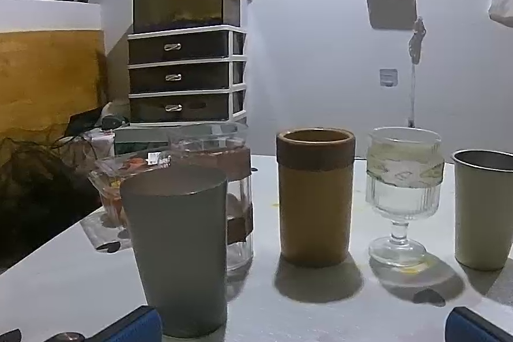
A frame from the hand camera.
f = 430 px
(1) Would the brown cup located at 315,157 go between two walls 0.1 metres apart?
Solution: Yes.
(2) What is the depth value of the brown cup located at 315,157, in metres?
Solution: The camera is 0.364 metres from the brown cup located at 315,157.
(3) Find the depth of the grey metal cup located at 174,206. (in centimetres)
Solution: Approximately 25.8 centimetres.
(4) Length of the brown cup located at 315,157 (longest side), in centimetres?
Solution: Around 13.3 centimetres long.
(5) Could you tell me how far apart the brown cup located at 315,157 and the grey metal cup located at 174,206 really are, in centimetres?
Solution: Close to 14.5 centimetres.
